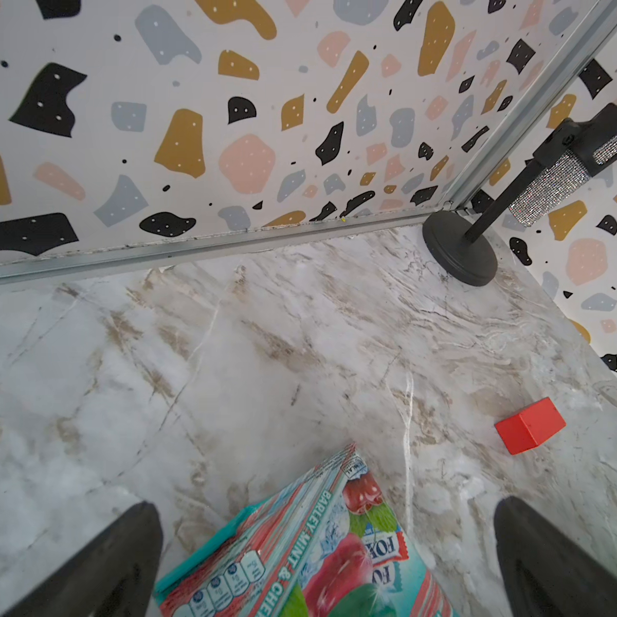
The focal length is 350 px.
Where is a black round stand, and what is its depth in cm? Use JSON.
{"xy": [468, 260], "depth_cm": 41.9}
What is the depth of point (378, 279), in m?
0.355
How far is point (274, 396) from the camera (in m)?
0.240
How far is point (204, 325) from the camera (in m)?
0.244
